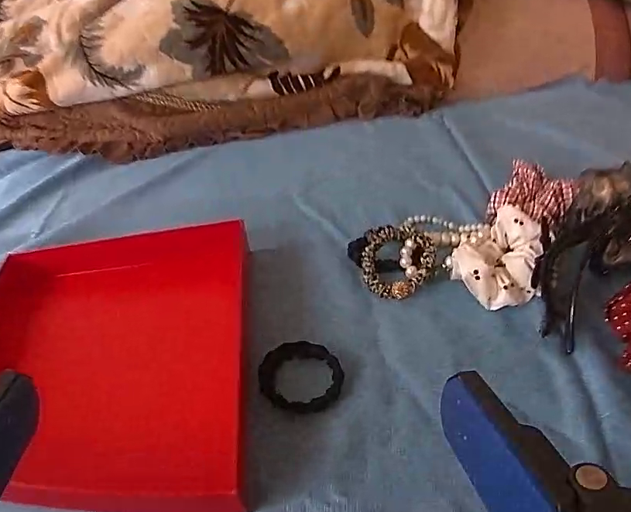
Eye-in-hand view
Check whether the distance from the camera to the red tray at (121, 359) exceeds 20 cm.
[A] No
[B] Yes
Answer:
B
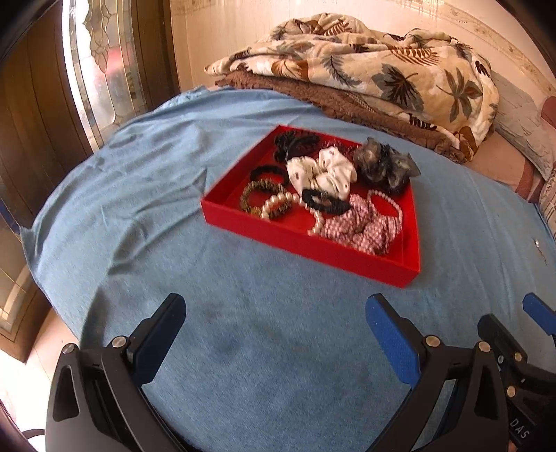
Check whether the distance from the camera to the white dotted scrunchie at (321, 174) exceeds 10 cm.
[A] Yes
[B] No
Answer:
A
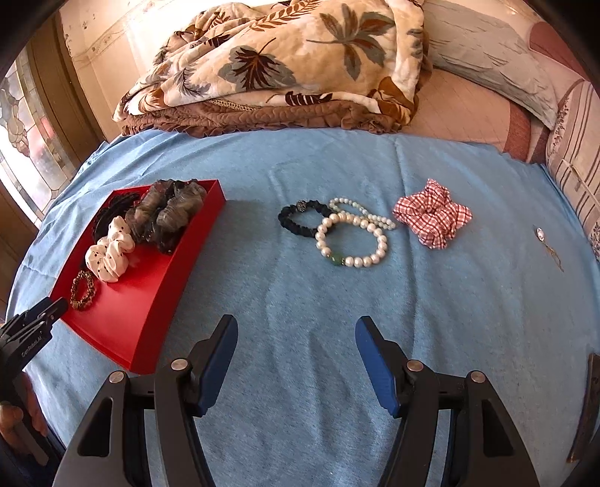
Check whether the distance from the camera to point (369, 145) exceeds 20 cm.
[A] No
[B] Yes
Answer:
B
